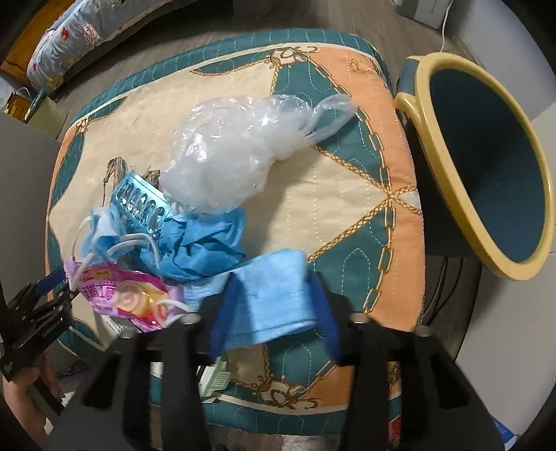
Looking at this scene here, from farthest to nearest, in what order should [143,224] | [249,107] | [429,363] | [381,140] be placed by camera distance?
[143,224], [381,140], [249,107], [429,363]

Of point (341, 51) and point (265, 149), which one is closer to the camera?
point (265, 149)

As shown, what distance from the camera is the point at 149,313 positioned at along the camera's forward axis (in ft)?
0.390

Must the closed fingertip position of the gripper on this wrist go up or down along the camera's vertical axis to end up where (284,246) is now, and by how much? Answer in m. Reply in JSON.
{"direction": "up", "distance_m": 0.024}

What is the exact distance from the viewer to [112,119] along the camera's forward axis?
19.9cm

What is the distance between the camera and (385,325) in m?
0.124

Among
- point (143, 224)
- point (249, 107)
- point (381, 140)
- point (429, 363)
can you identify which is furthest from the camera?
point (143, 224)

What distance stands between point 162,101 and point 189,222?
17.1 cm

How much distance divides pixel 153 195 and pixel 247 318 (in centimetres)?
13.3

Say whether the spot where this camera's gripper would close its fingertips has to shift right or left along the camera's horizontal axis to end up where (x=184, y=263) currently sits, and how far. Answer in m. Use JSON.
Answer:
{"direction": "left", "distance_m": 0.055}

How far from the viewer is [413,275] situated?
0.415ft

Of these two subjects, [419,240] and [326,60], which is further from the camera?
[326,60]

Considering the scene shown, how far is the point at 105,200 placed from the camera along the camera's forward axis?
188mm

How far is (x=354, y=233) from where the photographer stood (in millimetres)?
135

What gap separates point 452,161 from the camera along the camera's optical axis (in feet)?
0.373

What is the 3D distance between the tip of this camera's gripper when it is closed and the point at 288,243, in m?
0.031

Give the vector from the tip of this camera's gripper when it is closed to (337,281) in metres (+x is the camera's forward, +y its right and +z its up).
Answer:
(0.005, 0.040, 0.001)

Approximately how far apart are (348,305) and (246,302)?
55mm

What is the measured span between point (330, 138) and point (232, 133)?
0.076 meters

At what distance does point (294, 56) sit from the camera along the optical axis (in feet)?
0.516

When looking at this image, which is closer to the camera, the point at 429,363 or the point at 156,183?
the point at 429,363

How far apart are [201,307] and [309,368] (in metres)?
0.093

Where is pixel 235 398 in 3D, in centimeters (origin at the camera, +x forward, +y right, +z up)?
(12.9, -3.2, -13.8)

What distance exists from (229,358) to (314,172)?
5.99 inches

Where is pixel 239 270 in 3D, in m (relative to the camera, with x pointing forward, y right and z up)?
(0.121, -0.021, -0.025)

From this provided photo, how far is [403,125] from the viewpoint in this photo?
0.477 ft

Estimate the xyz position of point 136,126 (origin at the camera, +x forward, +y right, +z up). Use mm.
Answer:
(191, -162, 119)
